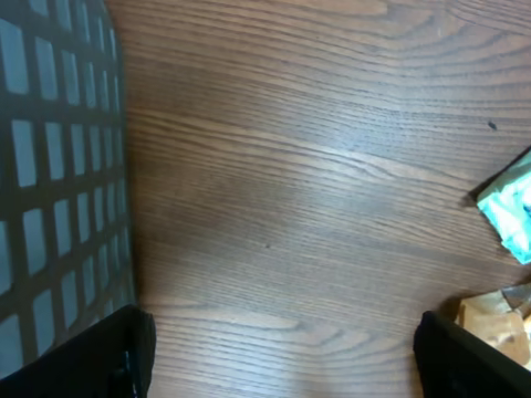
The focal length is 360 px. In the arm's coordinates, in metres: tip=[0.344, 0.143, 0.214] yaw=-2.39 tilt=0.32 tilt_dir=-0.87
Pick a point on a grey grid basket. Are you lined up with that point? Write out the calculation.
Grey grid basket: at (31, 276)
Where the gripper would land: (276, 202)
Offset right in the image ≈ -0.104 m
Offset up in the image ≈ -0.008 m
Image right, in the arm's axes = (cos(yaw), sin(yaw)) = (cos(-2.39), sin(-2.39)) = (-0.731, -0.683)
Image up, in the arm's axes = (-sin(yaw), cos(yaw)) = (0.683, -0.731)
Move = offset right × image right + offset up × image up = -0.104 × (-0.731, -0.683) + (-0.008) × (0.683, -0.731) = (0.071, 0.077) m
New position = tip + move = (0.344, 0.143) + (0.071, 0.077) = (0.415, 0.220) m
Length of the move = √(0.071² + 0.077²) = 0.105 m
Lined up (within 0.02 m)? 0.105 ≥ 0.02, so no
